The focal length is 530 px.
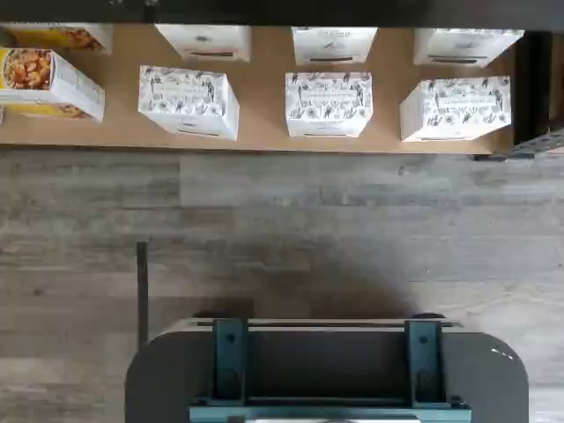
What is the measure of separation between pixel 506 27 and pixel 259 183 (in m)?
0.691

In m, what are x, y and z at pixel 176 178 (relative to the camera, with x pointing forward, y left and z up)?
(1.002, 0.213, 0.080)

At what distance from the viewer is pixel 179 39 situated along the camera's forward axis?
0.851 m

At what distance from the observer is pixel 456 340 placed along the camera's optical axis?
66.2cm

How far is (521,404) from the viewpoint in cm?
66.3

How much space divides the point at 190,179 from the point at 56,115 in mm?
249

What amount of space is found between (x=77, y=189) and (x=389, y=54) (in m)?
0.622

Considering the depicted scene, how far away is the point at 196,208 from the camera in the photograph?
100.1 cm

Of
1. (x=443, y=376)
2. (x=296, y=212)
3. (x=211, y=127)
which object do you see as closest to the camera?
(x=443, y=376)

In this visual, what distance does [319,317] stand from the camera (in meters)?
0.994

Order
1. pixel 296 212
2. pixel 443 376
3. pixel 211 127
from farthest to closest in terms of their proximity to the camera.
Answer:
pixel 296 212
pixel 211 127
pixel 443 376

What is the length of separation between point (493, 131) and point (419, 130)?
0.194m

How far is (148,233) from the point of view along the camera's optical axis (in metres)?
1.003

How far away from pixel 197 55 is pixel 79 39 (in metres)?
0.192

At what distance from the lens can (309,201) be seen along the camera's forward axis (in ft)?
3.257

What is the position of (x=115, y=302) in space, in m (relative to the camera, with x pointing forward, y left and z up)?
(1.006, 0.329, -0.154)

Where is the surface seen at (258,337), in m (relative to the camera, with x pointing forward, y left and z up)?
(0.673, 0.039, -0.147)

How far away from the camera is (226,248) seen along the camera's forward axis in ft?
3.277

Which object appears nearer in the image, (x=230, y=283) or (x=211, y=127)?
(x=211, y=127)

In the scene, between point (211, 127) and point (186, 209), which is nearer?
point (211, 127)

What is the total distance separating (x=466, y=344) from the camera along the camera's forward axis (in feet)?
2.171

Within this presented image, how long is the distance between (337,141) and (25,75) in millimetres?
487

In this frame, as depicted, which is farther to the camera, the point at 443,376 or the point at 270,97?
the point at 270,97
